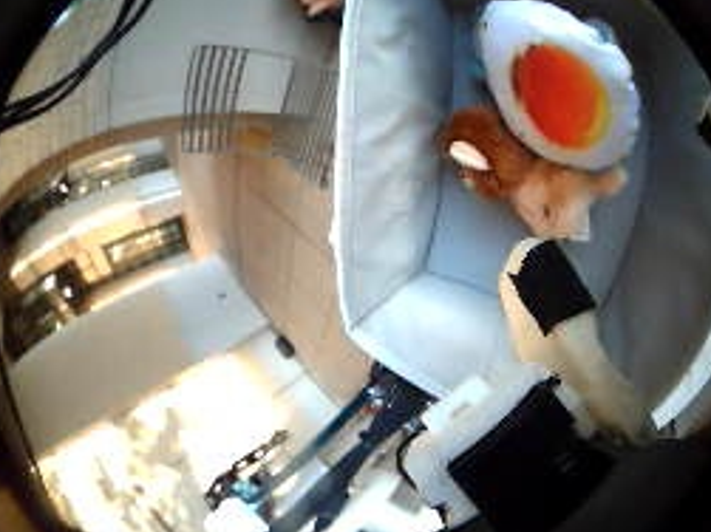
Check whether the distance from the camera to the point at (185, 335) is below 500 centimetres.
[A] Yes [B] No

[A] Yes

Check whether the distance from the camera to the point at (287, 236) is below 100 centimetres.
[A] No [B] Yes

[A] No

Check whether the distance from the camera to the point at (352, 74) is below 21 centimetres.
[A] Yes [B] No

[A] Yes

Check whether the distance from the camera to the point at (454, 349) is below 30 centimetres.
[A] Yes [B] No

[A] Yes

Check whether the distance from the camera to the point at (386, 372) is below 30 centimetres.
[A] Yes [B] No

[B] No

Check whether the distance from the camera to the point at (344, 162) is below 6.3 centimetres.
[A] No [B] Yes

[A] No

